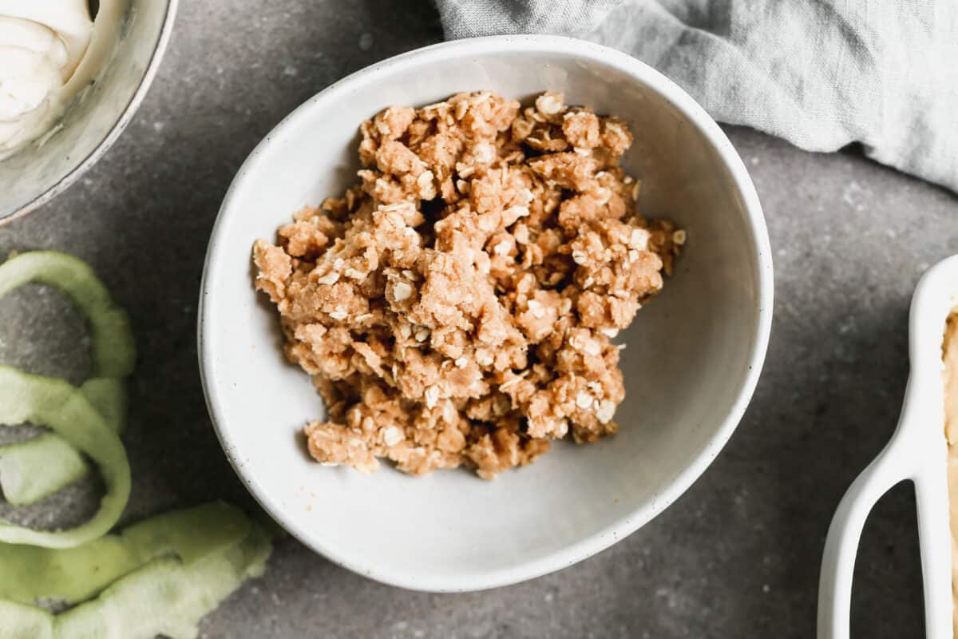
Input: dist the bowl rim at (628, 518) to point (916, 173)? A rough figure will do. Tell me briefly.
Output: Somewhere around 15 centimeters.
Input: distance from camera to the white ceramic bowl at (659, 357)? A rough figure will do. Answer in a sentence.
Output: It's roughly 43 centimeters from the lens.
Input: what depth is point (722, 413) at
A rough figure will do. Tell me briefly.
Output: Looks like 40 centimeters.
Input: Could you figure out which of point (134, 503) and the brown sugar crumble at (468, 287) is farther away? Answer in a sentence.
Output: Point (134, 503) is deeper.
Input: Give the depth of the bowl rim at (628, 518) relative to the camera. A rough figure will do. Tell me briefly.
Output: Approximately 40 centimeters.
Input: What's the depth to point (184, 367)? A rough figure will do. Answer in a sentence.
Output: It's roughly 45 centimeters from the lens.
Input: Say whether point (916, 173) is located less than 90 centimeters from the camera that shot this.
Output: yes
